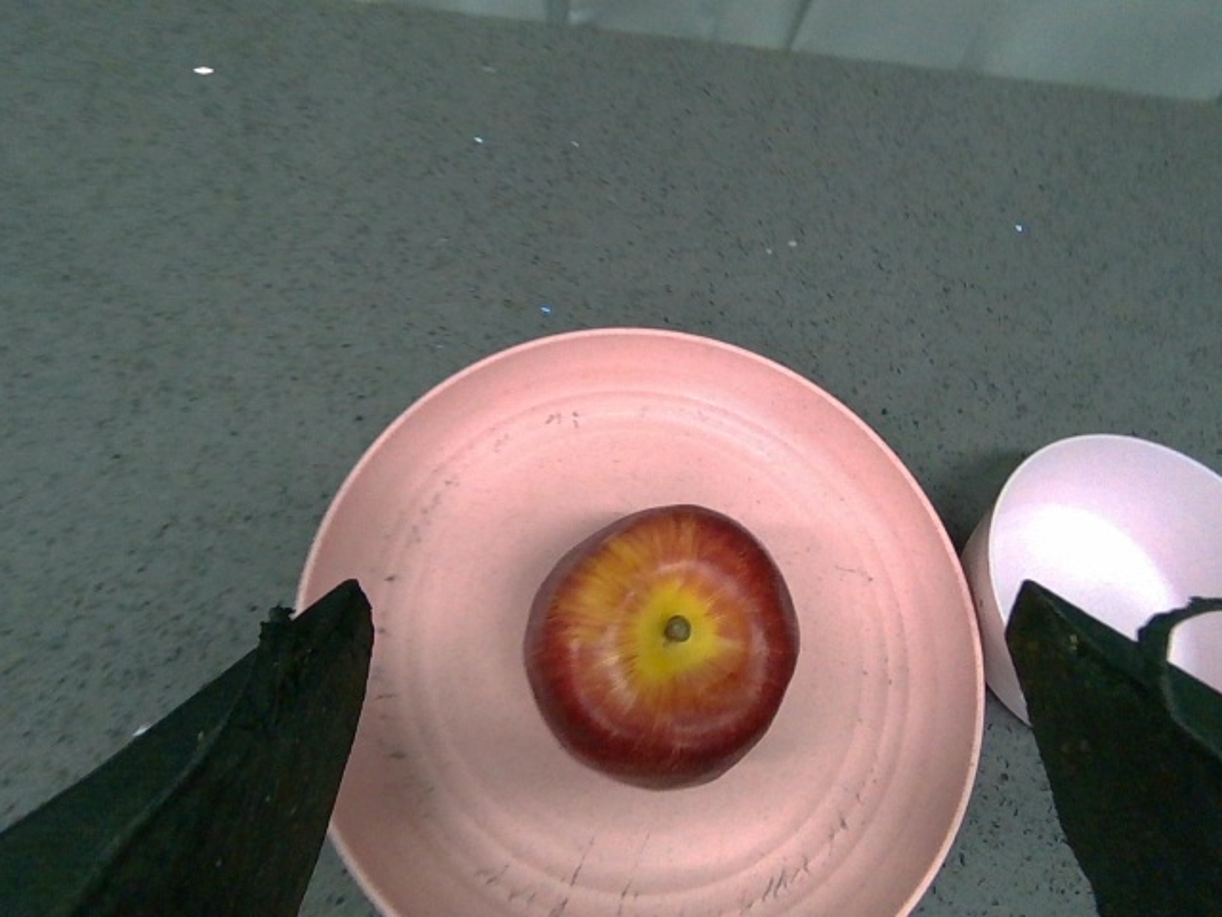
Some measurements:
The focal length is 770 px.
> How wide must the gripper open to fit around the apple (mm)? Return JSON.
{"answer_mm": 73}
> farther from camera: the bowl at (1110,516) or the plate at (468,816)? Return JSON.
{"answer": "bowl"}
